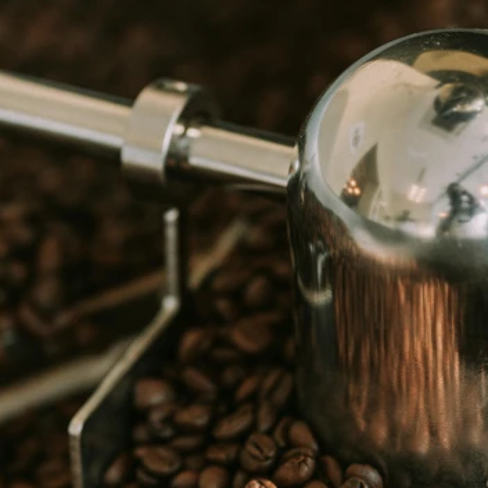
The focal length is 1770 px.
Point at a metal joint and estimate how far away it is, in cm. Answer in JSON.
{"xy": [164, 135], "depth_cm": 44.5}
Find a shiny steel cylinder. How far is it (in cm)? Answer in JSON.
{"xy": [458, 268], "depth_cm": 38.9}
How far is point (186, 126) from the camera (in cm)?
44.8
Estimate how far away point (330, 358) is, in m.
0.418
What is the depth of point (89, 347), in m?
0.517
